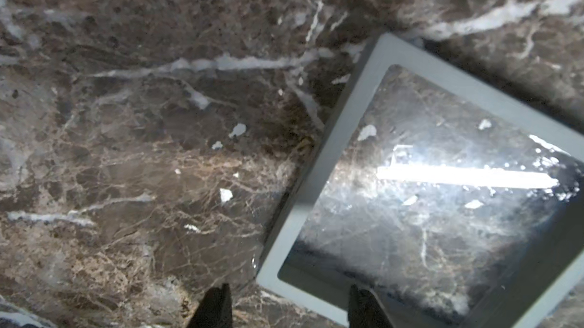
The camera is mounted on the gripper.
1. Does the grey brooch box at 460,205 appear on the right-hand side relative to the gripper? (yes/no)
Yes.
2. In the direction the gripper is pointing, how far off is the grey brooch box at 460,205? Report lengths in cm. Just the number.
4.6
